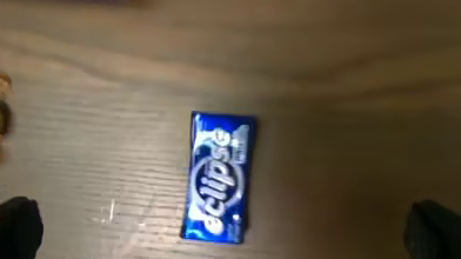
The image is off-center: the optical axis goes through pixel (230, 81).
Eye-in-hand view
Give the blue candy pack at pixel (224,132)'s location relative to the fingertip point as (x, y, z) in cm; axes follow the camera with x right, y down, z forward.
[-0.4, 0.0, 13.5]

